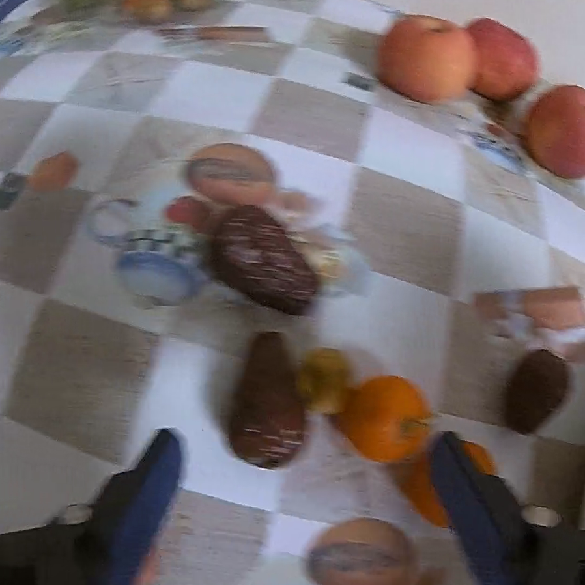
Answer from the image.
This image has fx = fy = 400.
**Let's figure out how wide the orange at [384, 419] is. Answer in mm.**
Around 34 mm

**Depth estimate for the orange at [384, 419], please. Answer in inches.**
Around 5.8 in

